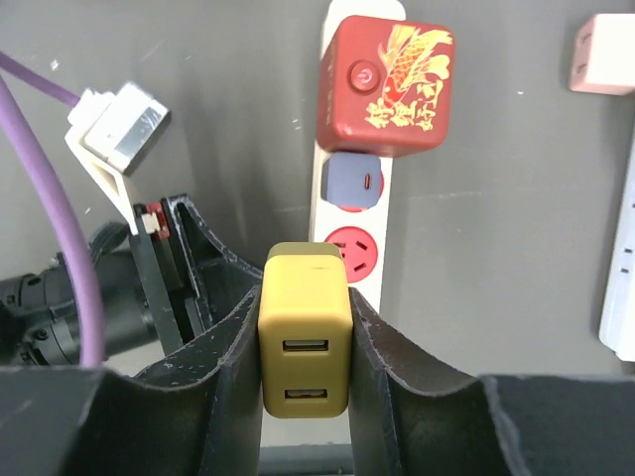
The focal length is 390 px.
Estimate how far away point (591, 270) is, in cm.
26.7
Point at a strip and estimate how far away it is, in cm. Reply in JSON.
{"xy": [319, 216], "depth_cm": 23.4}
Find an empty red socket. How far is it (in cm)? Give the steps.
Location: (353, 250)
Endpoints: (342, 227), (369, 275)
Apparent span = √((369 - 342)² + (275 - 227)²) = 55 px
Real span ≈ 3.4 cm
Depth = focal length · real span / apparent span = 390 · 3.4 / 55 = 24.1 cm
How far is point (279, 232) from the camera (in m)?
0.281
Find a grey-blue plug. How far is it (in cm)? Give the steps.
Location: (353, 181)
Endpoints: (321, 179), (383, 184)
Apparent span = √((383 - 321)² + (184 - 179)²) = 62 px
Real span ≈ 3.4 cm
Depth = focal length · real span / apparent span = 390 · 3.4 / 62 = 21.4 cm
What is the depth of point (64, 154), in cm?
28.7
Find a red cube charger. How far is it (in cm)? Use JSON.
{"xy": [384, 85], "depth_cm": 18.0}
